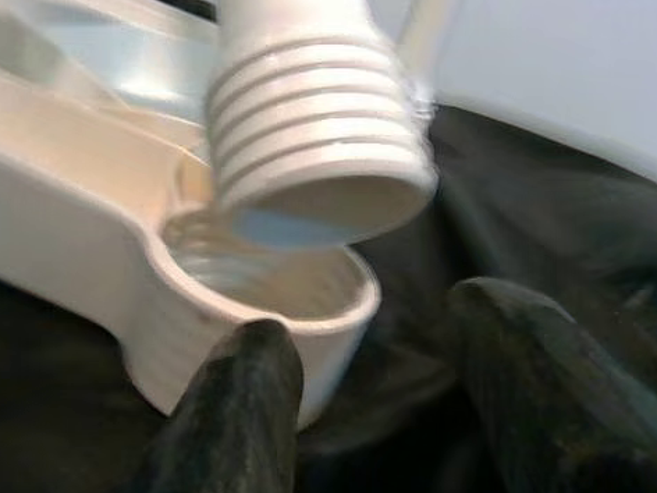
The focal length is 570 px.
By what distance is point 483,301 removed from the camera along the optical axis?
0.088 m

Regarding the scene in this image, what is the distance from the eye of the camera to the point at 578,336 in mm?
72

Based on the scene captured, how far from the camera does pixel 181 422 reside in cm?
6.6

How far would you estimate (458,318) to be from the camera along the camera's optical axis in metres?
0.095

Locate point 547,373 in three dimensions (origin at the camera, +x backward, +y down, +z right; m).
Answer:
(-0.067, 0.015, 0.026)

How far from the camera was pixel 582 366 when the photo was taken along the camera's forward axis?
66 mm

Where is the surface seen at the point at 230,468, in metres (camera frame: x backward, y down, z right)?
(-0.059, 0.024, -0.010)

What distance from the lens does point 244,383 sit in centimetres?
7.2

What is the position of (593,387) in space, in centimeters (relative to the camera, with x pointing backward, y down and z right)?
(-6.3, 1.6, 3.0)

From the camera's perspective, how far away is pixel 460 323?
3.69 inches

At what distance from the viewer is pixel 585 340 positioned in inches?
2.82

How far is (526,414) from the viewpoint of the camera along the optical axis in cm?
6.7
